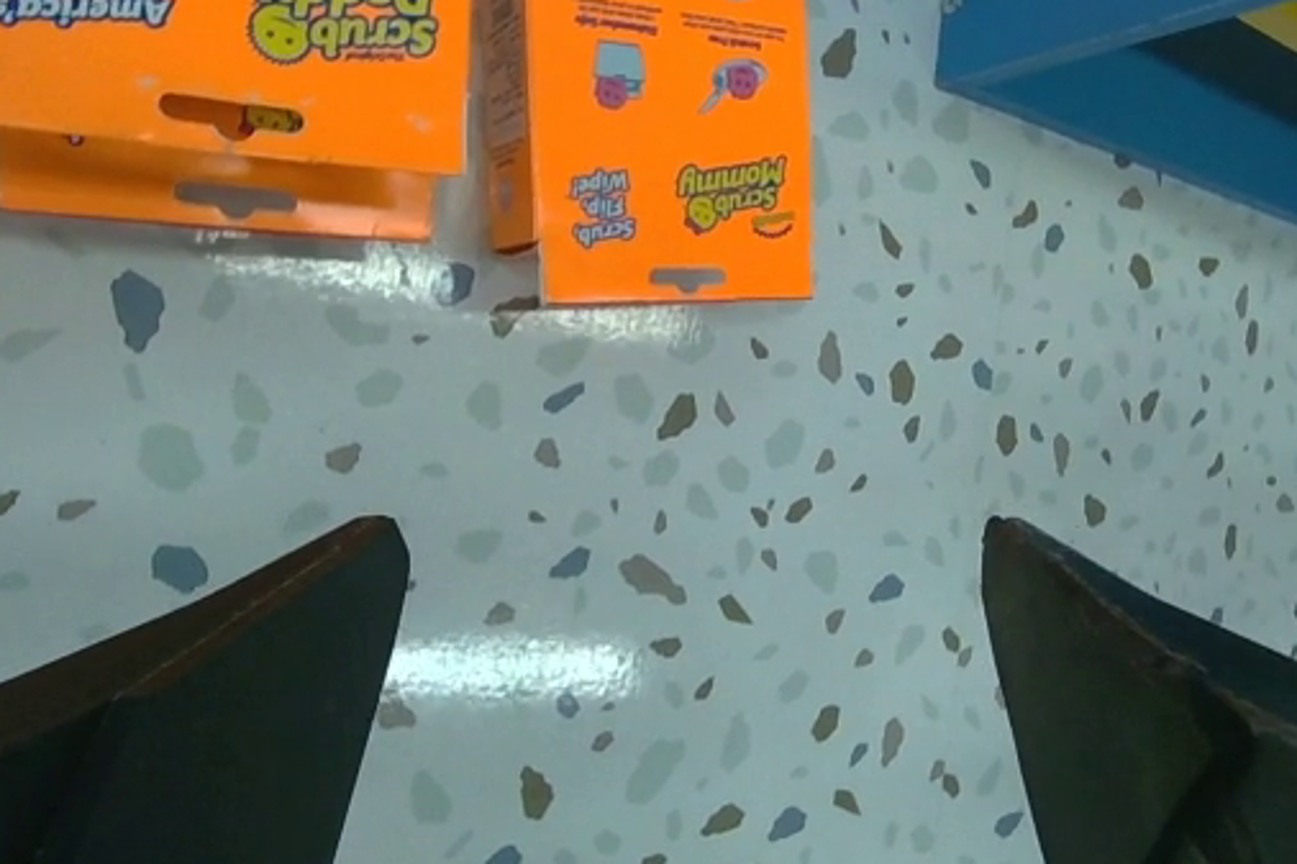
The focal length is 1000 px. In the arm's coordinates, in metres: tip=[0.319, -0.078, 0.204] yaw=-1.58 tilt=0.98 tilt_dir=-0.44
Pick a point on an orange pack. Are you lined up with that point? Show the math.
Orange pack: at (639, 8)
Where the gripper would land, going straight down: (379, 450)
Gap right in the image ≈ 0.066 m
Gap up in the image ≈ 0.138 m
Image right, in the arm's axes = (cos(yaw), sin(yaw)) = (cos(-1.58), sin(-1.58)) = (-0.009, -1.000)
Image up, in the arm's axes = (-sin(yaw), cos(yaw)) = (1.000, -0.009)
Move = gap right × image right + gap up × image up = 0.066 × (-0.009, -1.000) + 0.138 × (1.000, -0.009) = (0.137, -0.067) m
Target = tip + move = (0.319, -0.078) + (0.137, -0.067) = (0.456, -0.145) m
Length of the move = √(0.137² + (-0.067)²) = 0.153 m
Lined up (within 0.02 m)? 0.153 ≥ 0.02, so no
